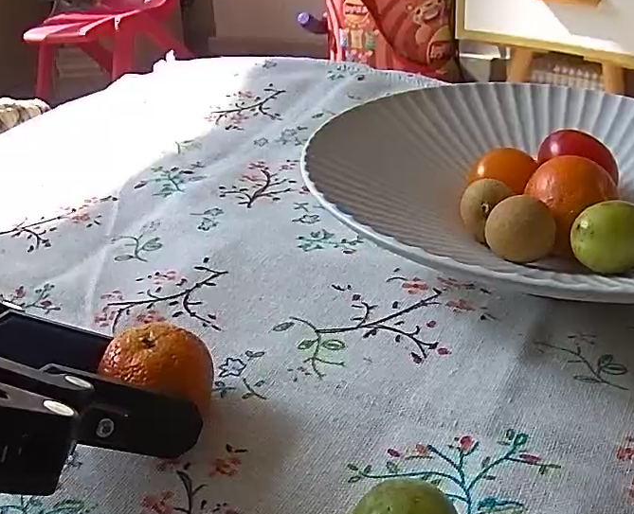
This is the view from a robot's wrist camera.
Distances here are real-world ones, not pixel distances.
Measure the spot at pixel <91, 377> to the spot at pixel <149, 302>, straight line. 99 mm.
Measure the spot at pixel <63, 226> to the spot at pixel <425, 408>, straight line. 213 mm.
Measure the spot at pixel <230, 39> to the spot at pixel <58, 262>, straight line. 1579 mm.
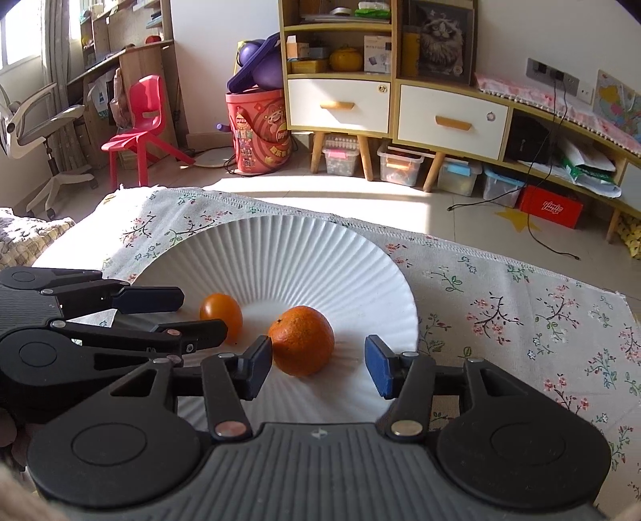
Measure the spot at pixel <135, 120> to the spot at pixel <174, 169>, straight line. 355 mm.
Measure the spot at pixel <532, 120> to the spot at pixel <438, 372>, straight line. 1072 mm.
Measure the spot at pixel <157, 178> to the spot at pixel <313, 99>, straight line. 859 mm.
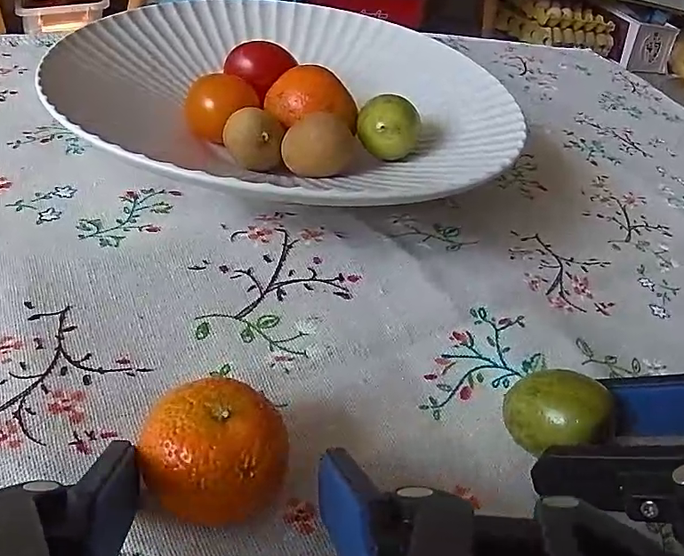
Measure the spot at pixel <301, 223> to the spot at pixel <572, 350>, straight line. 111 mm.
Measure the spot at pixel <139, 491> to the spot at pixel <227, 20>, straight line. 272 mm.
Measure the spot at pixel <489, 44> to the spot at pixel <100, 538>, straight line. 506 mm.
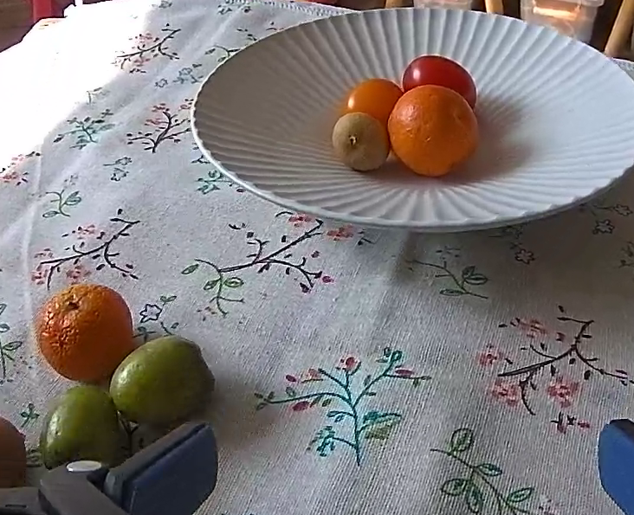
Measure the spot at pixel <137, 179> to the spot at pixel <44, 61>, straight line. 203 mm.
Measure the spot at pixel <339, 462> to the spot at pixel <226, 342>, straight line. 66 mm.
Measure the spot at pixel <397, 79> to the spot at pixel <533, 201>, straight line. 146 mm.
